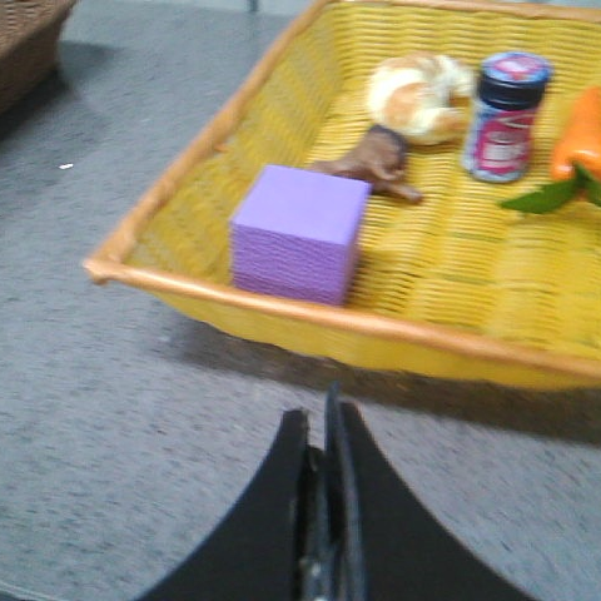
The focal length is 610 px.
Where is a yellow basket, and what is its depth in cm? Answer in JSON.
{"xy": [585, 294], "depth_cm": 36.3}
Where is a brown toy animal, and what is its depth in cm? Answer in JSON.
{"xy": [377, 159], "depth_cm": 42.0}
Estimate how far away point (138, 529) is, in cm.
27.1
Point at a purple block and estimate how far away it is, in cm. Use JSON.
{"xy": [296, 222], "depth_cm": 30.9}
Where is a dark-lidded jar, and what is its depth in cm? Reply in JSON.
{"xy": [512, 80], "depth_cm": 39.5}
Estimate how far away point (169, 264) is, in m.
0.333
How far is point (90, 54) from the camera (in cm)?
64.5
